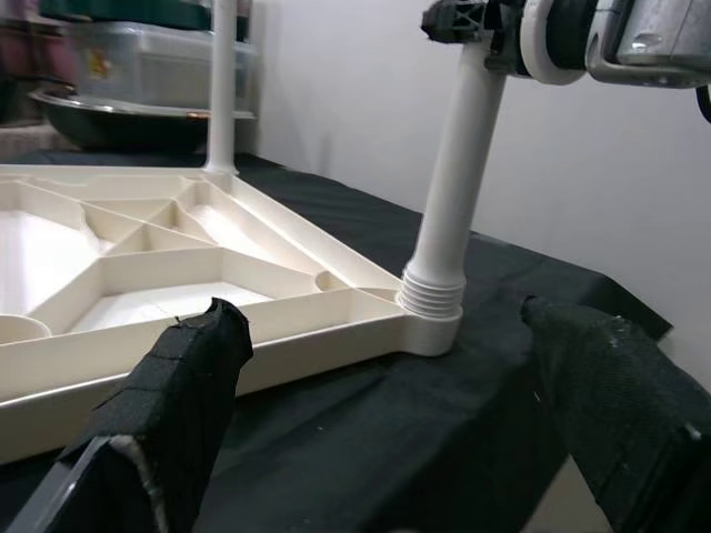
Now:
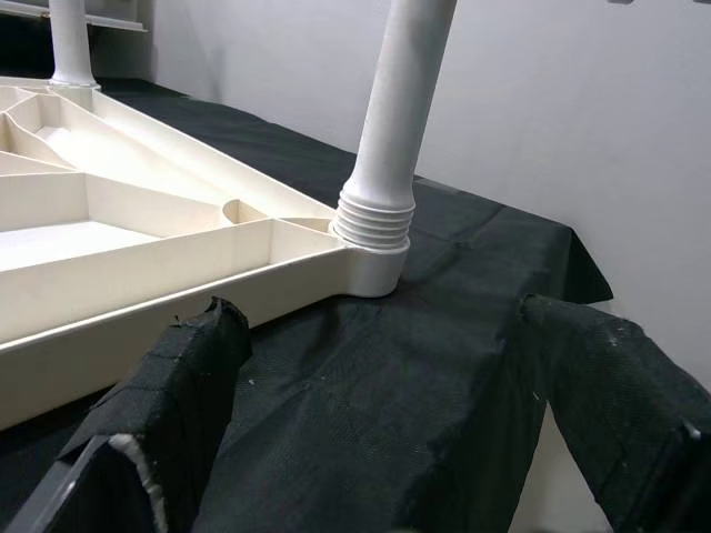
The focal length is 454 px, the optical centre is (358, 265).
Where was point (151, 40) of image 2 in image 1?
[258, 124]
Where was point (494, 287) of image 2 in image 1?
[525, 329]
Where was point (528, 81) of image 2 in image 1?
[569, 156]
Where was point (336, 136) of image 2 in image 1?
[406, 197]
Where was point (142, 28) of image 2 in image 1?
[252, 116]
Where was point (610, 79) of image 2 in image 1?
[641, 155]
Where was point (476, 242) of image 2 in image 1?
[517, 293]
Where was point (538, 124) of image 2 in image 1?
[579, 192]
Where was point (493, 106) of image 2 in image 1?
[540, 176]
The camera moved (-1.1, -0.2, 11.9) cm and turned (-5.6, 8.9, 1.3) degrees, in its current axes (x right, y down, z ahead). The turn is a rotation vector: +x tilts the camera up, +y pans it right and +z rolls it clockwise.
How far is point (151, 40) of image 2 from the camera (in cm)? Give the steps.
Match in image 1: (258, 124)
Lens distortion: small
Without the rotation = (258, 124) rotated by (5.6, -8.9, -1.3) degrees = (171, 68)
Shift in y = 68 - 40 = 28 px
Pixels from centre = 68 - 265 = -197 px
Depth = (focal length * move down - pixels from centre * move ahead) / shift = (454 * (-0.2) - (-197) * 11.9) / 28 = (-90.8 - (-2344.3)) / 28 = 2253.5 / 28 = 80.5 cm
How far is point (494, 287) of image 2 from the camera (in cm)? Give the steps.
Match in image 1: (525, 329)
Lens distortion: small
Without the rotation = (525, 329) rotated by (5.6, -8.9, -1.3) degrees = (448, 280)
Shift in x = 448 - 494 = -46 px
Pixels from centre = 448 - 358 = 90 px
Depth = (focal length * move right - pixels from centre * move ahead) / shift = (454 * (-1.1) - 90 * 11.9) / (-46) = (-499.4 - 1071) / (-46) = -1570.4 / (-46) = 34.1 cm
